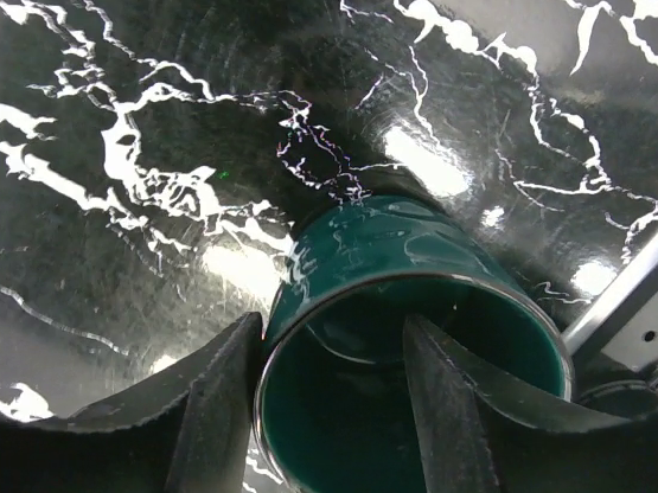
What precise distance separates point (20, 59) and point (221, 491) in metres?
0.167

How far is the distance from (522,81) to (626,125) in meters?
0.048

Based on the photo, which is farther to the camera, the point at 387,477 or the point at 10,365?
the point at 10,365

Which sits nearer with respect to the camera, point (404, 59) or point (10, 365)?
point (404, 59)

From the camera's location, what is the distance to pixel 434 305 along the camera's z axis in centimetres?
19.7

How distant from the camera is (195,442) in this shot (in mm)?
73

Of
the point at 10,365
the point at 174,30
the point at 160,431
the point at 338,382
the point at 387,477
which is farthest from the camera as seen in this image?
the point at 10,365

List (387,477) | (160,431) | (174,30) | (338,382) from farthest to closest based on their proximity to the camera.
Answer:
(338,382) > (174,30) > (387,477) > (160,431)

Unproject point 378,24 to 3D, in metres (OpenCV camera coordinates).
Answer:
(0.018, -0.080, 0.169)

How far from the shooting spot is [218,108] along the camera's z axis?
178 millimetres

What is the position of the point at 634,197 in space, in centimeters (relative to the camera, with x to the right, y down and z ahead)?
(13.0, -2.1, 19.3)

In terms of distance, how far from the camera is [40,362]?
21.6cm

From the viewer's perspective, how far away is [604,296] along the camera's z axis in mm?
210

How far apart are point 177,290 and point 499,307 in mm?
134

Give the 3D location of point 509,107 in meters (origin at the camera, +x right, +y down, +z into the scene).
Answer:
(0.070, -0.054, 0.180)

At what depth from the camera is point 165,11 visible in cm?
16.6

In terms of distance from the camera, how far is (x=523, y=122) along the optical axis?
18.2cm

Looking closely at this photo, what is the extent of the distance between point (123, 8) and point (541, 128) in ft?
0.527

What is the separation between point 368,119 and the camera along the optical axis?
180 millimetres

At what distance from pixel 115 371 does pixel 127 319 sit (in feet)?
0.099

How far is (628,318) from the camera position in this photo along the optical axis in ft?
0.673

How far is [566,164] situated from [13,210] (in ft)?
0.741

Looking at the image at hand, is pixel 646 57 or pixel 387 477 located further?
pixel 646 57
